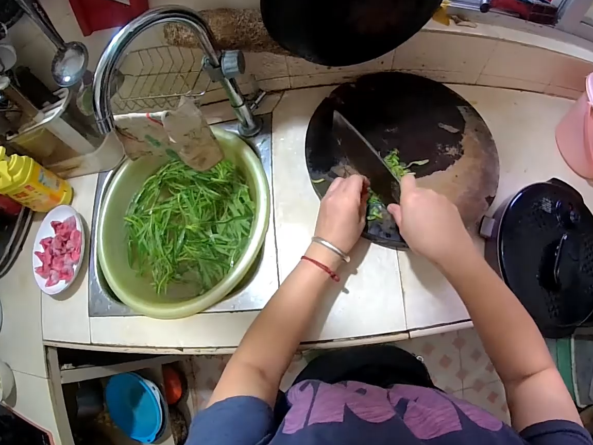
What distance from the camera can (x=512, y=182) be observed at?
490 millimetres

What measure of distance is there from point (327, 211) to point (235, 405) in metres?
0.27

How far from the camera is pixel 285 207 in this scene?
531mm

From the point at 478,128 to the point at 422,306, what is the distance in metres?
0.34

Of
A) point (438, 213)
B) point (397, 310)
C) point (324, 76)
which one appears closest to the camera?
point (438, 213)

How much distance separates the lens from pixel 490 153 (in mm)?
477

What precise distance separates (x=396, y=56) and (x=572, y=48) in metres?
0.41

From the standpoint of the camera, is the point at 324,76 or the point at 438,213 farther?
the point at 324,76

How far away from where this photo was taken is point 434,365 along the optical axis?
1197 millimetres

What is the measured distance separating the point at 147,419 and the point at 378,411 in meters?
1.10

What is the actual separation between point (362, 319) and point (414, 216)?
0.20 m

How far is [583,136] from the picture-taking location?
39.9 cm

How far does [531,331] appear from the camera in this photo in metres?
0.26

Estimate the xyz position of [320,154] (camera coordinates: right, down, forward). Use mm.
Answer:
(38, -113, 519)

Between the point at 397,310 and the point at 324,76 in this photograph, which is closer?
the point at 397,310

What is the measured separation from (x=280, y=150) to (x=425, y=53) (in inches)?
13.51

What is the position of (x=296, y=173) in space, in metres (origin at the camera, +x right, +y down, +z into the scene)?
(-0.001, -0.084, 0.540)

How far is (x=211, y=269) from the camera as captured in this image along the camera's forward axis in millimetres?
571

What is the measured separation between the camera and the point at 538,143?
51.4 cm

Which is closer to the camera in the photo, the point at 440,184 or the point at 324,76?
the point at 440,184

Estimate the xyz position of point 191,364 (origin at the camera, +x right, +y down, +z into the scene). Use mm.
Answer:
(-497, 632, 1283)

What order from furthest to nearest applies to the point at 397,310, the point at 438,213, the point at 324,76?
the point at 324,76
the point at 397,310
the point at 438,213

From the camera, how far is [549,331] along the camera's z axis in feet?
1.25
